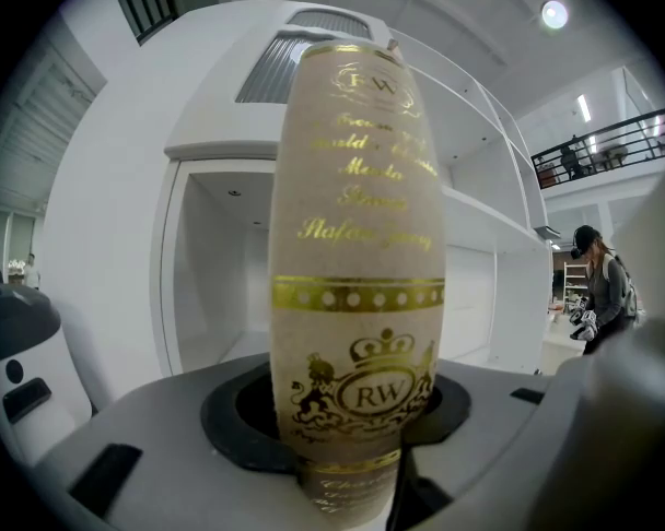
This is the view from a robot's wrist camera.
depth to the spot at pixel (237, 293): 29 centimetres
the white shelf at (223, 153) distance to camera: 12 centimetres
